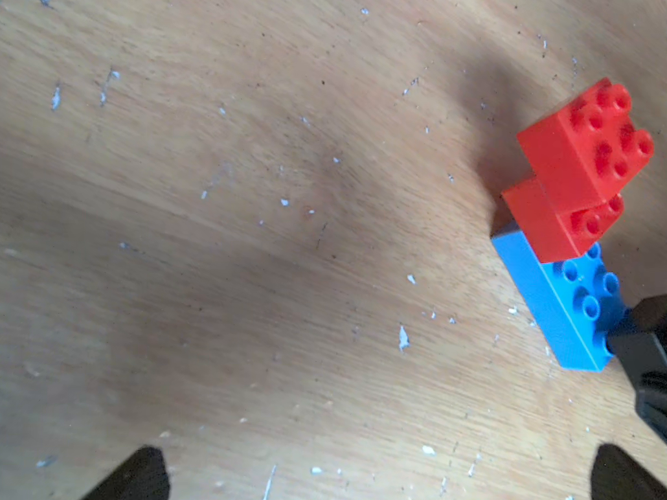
Quick one: is the lego near <585, 148> under 6.3 centimetres wide? (yes/no)
yes
need distance the lego near <585, 148> to the blue brick near <572, 294>
Give it in cm.
6.3
What distance separates the blue brick near <572, 294> from the camera in cm?
18.0
